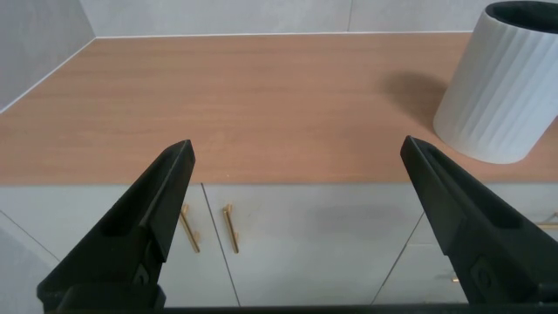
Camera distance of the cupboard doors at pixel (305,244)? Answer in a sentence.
The camera is 62.6 cm from the cupboard doors at pixel (305,244).
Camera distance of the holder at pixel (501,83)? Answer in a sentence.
The camera is 37.9 cm from the holder at pixel (501,83).
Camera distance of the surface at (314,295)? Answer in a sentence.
The camera is 91.8 cm from the surface at (314,295).
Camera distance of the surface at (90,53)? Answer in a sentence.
The camera is 80.9 cm from the surface at (90,53).
